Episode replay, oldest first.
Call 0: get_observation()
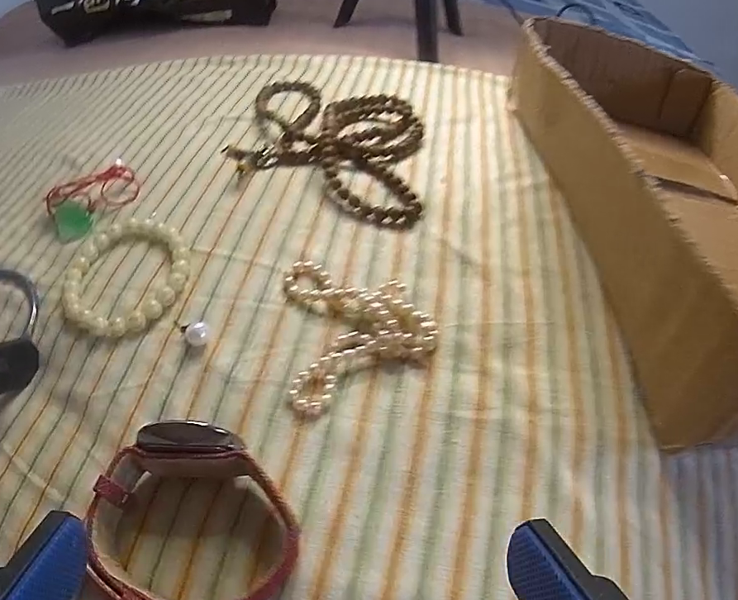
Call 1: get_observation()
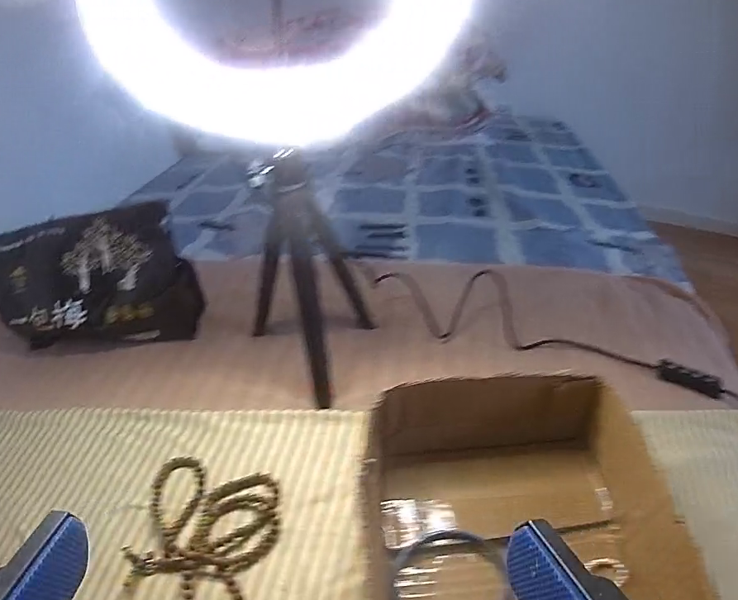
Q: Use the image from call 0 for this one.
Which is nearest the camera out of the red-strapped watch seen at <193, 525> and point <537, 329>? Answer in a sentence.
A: Of the red-strapped watch seen at <193, 525> and point <537, 329>, nearest the camera position is the red-strapped watch seen at <193, 525>.
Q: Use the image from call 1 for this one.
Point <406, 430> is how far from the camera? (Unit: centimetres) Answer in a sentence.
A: As far as I can tell, point <406, 430> is 33.8 centimetres from the camera.
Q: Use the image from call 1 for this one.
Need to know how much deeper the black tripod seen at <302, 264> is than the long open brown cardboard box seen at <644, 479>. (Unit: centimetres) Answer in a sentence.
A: The difference in camera distance, the black tripod seen at <302, 264> minus the long open brown cardboard box seen at <644, 479>, is 12.7 centimetres.
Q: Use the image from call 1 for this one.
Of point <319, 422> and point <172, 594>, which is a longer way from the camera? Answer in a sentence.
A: Ranking point <319, 422> and point <172, 594> by depth, the farther comes out as point <319, 422>.
